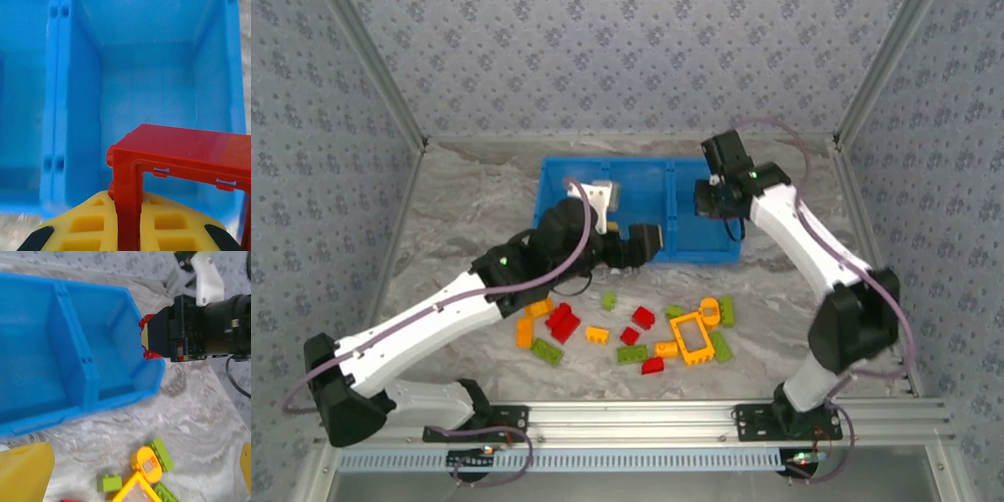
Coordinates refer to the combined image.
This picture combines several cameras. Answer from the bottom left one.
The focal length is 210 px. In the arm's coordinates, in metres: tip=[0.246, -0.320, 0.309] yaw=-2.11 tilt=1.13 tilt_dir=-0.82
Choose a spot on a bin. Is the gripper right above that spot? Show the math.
Bin: at (131, 387)
Where the gripper would land: (49, 497)
Error right in the image ≈ 0.122 m
Error up in the image ≈ 0.223 m
Image right, in the arm's axes = (cos(yaw), sin(yaw)) = (cos(-2.11), sin(-2.11)) = (-0.513, -0.858)
Image up, in the arm's axes = (-sin(yaw), cos(yaw)) = (0.858, -0.513)
Move = error right · image right + error up · image up = 0.122 · (-0.513, -0.858) + 0.223 · (0.858, -0.513) = (0.129, -0.219) m
Target = tip + move = (0.246, -0.320) + (0.129, -0.219) = (0.375, -0.539) m
Distance to move = √(0.129² + (-0.219)²) = 0.254 m
Lined up (within 0.02 m)? 0.254 ≥ 0.02, so no
